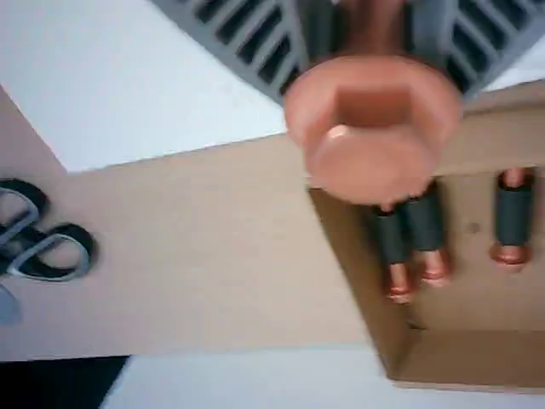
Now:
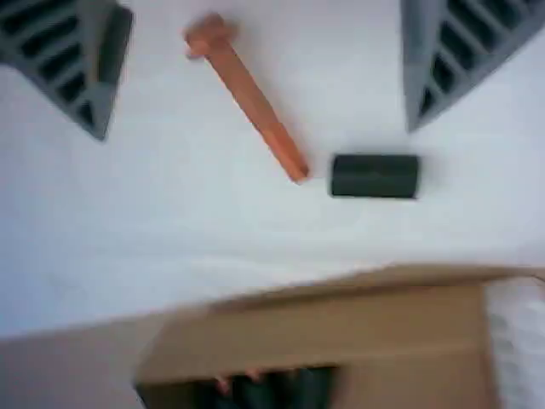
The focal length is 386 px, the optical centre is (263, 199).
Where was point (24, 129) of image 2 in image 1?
out of view
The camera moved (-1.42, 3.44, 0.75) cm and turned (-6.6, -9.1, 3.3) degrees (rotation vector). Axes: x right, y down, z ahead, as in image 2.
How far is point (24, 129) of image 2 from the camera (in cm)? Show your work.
Same point in image 1: out of view, so can't triangulate
Estimated depth ~ 28.0 cm
